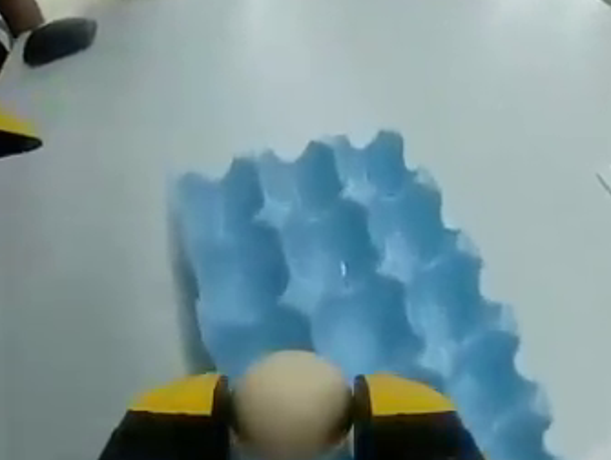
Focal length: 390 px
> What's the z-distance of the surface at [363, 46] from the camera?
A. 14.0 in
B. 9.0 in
A
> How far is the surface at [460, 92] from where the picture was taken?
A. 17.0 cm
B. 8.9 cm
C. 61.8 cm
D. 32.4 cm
D
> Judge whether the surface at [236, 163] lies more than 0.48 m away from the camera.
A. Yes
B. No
B
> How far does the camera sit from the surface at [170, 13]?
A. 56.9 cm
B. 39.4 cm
B
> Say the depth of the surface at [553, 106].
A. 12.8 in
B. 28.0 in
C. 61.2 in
A
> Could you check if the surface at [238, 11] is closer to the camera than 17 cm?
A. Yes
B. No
B
